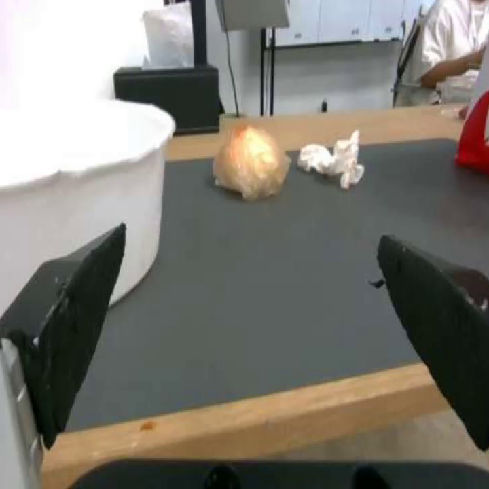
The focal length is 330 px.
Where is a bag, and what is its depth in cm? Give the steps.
Pixel: (170, 31)
Endpoints: (146, 38), (192, 34)
Span in the image = sqrt((192 - 146)^2 + (38 - 34)^2) = 46 px
Real span: about 8.5 cm
Distance = focal length * real span / span in the image = 330 * 8.5 / 46 = 61.0 cm
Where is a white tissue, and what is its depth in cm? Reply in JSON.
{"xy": [314, 157], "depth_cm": 45.6}
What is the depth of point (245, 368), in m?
0.209
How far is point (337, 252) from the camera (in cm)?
30.7
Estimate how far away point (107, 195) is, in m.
0.208
